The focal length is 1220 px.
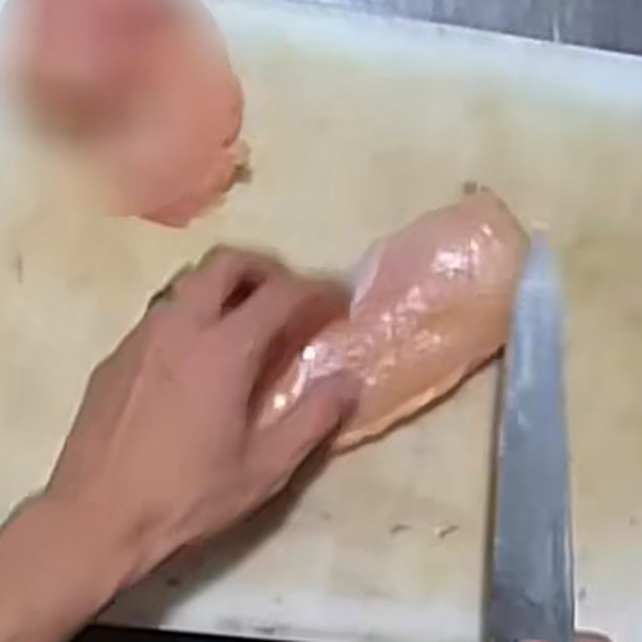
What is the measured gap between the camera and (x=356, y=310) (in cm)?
56.2

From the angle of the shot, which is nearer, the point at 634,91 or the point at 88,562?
the point at 88,562

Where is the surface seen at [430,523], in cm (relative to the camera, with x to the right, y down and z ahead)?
(5.2, 9.6, 57.5)

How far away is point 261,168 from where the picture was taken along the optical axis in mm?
572

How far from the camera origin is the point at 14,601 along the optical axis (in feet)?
1.377

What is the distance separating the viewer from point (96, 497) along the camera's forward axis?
1.480 ft

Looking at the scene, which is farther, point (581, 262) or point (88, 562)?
point (581, 262)

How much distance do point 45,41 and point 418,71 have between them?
17.5 centimetres

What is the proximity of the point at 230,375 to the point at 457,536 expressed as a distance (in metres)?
0.165

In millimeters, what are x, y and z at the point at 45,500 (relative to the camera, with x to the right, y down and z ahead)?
(-103, 67, 450)

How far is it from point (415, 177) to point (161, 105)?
127mm

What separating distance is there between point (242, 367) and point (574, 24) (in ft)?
0.892

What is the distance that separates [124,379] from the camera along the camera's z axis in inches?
18.82

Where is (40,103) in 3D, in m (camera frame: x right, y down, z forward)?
(-0.125, -0.097, 0.544)

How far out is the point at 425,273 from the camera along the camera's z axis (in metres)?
0.566

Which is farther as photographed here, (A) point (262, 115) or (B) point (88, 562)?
(A) point (262, 115)

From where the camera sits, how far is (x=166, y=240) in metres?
0.559

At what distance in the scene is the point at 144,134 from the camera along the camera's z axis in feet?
1.814

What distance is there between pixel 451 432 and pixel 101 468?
0.187 metres

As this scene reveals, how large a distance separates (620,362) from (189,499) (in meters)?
0.244

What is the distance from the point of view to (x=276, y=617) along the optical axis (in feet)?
1.834
